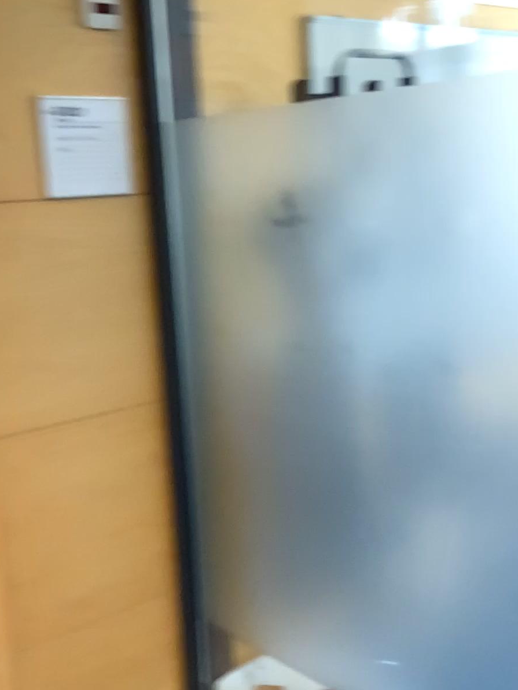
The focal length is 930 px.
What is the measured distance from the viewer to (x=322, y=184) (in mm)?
1814

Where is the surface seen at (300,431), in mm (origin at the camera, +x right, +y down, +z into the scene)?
(90, 186, 1996)

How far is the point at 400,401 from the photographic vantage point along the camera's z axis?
5.72 feet

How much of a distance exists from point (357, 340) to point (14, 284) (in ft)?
2.43

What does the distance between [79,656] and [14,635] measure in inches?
6.8

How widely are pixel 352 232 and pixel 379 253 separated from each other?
8cm

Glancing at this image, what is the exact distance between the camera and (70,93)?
79.1 inches

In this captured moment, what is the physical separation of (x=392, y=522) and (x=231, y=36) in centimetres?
122

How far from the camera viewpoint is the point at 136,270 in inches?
85.3

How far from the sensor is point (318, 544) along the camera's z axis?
2.01 meters

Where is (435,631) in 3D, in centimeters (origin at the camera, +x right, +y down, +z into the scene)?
(34, 54, 177)

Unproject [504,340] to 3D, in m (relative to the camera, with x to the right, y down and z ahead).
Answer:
(0.41, -0.01, 1.54)

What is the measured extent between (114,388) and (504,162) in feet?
3.50

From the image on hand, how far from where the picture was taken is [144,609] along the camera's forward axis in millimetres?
2292

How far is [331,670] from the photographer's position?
2.03 meters

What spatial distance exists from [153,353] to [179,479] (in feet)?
1.07

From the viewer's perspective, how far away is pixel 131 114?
6.93 feet

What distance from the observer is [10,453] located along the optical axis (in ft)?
6.67
